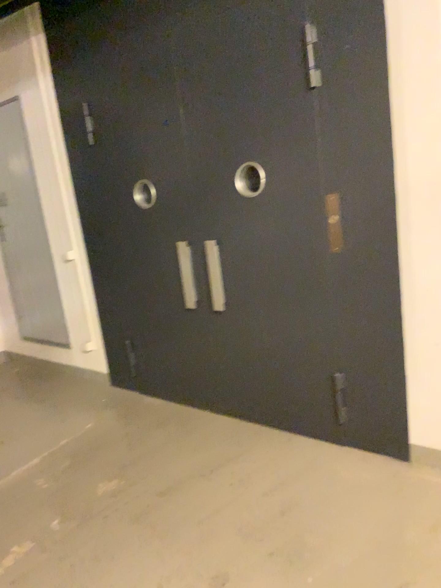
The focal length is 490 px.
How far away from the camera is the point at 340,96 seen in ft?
7.72

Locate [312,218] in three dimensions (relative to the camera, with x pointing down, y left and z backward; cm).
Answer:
(-37, -49, -262)

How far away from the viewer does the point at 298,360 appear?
291 centimetres

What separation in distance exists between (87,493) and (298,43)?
8.43ft

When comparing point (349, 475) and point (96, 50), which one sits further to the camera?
point (96, 50)

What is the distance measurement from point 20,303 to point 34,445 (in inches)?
79.0

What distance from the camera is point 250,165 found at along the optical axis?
2.78 m

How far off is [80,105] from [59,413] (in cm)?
229

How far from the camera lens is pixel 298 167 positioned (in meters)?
2.59

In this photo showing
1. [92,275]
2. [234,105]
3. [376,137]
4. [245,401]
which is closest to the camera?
[376,137]

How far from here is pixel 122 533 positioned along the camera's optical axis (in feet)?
7.56

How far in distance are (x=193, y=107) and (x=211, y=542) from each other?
2336 millimetres

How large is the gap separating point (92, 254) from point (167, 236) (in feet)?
3.04

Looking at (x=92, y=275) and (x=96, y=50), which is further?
(x=92, y=275)

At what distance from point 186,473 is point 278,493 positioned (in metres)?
0.56

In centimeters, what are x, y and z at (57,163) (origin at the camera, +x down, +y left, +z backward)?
(-100, 131, -396)

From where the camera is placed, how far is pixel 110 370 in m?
4.19

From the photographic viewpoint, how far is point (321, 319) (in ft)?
8.98

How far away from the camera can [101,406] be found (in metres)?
3.72

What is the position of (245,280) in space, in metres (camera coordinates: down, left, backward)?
(-0.04, -0.16, -3.01)

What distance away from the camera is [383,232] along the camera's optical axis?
238 centimetres

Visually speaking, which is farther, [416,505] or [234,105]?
[234,105]

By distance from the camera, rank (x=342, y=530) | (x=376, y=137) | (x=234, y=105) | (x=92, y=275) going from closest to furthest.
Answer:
(x=342, y=530), (x=376, y=137), (x=234, y=105), (x=92, y=275)
